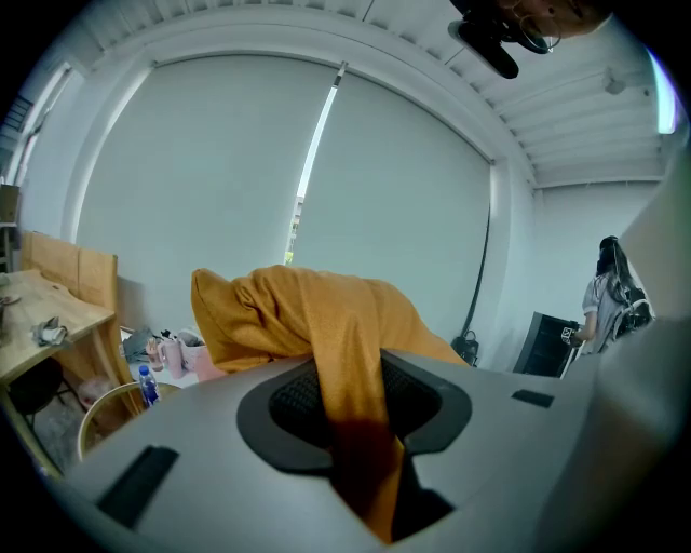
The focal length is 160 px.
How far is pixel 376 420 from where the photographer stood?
0.080m

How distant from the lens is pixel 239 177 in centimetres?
67.6

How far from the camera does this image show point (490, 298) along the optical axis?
132.8 cm

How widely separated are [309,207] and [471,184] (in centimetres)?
150.2

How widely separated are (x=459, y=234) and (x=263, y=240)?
1468 millimetres

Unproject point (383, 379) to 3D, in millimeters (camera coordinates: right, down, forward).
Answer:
(23, 67, 92)

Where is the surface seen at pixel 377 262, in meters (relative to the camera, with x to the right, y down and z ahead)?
(0.177, -0.067, 0.980)

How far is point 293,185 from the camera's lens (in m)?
0.779

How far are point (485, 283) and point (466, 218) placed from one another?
711 mm

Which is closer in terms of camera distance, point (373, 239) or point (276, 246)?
point (276, 246)

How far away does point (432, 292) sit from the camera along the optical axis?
3.949ft

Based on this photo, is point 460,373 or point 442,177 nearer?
point 460,373

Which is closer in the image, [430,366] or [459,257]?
[430,366]

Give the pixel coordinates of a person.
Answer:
[609, 298]

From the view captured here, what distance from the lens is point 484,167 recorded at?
125.6 centimetres

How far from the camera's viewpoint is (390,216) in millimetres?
962

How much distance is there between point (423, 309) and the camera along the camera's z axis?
1.199 metres

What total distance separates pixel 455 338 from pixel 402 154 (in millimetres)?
1740
